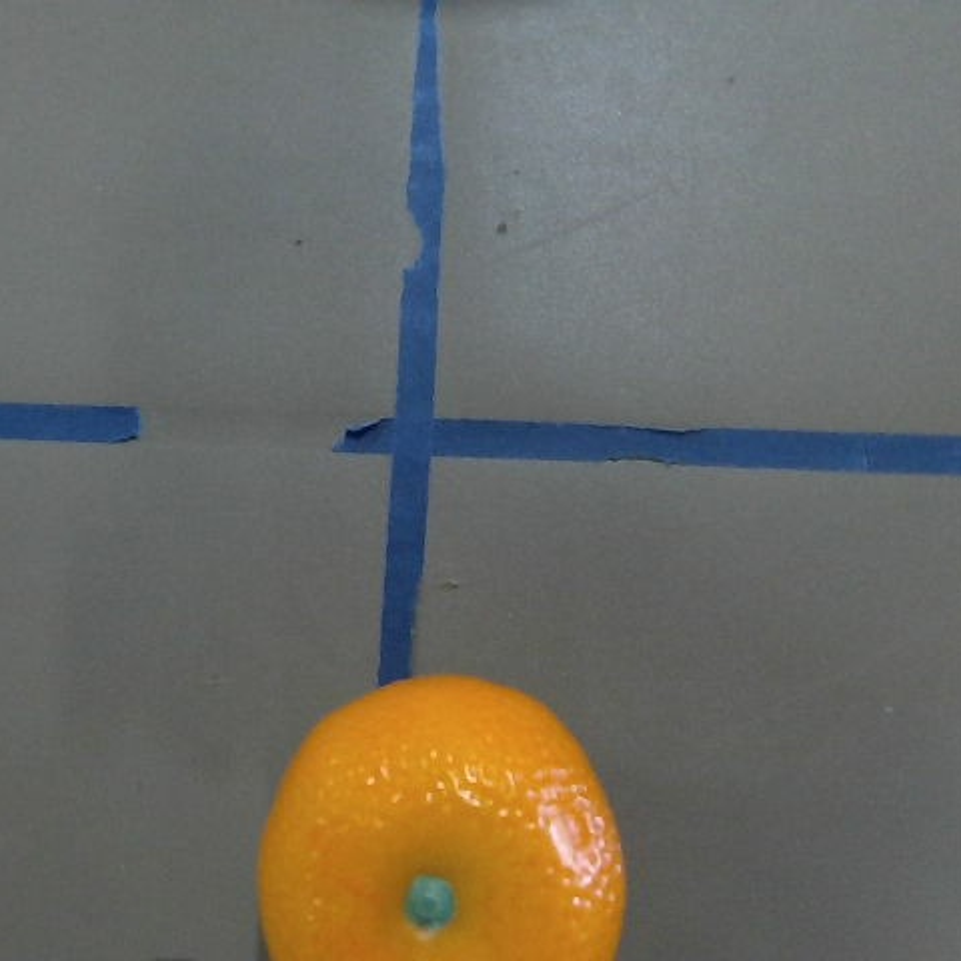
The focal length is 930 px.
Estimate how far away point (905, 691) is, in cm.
21.9
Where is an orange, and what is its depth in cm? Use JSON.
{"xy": [443, 829], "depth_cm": 16.8}
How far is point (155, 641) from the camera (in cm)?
23.3
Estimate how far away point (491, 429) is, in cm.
23.6
